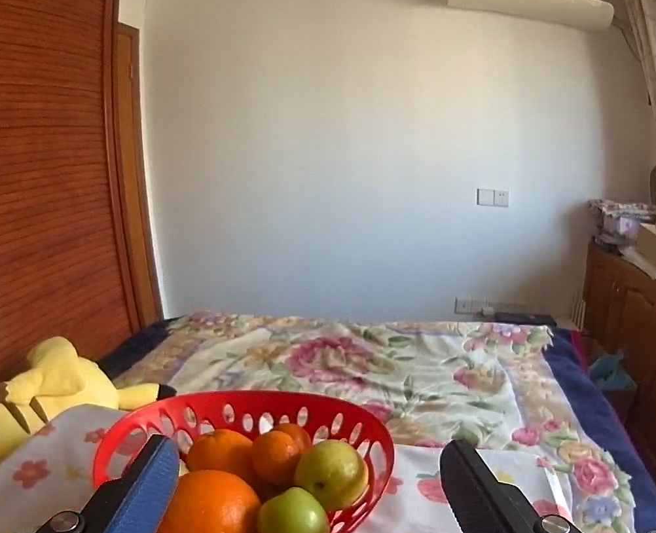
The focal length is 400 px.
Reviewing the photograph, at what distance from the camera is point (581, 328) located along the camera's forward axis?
6.083 ft

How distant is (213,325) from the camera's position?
4.666 ft

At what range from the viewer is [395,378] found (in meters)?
1.106

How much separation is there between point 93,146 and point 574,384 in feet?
5.445

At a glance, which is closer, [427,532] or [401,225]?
[427,532]

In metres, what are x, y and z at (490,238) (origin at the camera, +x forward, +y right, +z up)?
(2.021, 0.855, 0.172)

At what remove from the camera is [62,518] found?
0.201ft

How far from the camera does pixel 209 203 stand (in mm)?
2234

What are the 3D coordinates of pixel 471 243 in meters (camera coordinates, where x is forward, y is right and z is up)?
(2.050, 0.759, 0.137)

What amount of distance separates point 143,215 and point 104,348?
4.195ft

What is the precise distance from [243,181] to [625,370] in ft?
7.083

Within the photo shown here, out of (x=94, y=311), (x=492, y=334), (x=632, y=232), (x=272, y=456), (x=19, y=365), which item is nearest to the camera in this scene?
(x=272, y=456)

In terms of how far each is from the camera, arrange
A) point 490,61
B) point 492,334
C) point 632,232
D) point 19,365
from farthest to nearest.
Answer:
point 490,61 > point 632,232 > point 492,334 > point 19,365

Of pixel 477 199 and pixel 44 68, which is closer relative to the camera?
pixel 44 68

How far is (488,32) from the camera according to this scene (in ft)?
5.714

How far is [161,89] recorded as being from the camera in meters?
2.094

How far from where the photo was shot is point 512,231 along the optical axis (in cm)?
198.7

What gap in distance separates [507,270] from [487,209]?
13.90 inches

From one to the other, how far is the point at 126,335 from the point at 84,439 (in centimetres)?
94.5

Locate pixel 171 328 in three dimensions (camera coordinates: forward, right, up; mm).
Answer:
(1407, -582, -218)

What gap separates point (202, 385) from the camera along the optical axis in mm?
1068

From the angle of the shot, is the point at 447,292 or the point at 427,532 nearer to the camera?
the point at 427,532

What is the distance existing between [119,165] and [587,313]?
7.591 feet
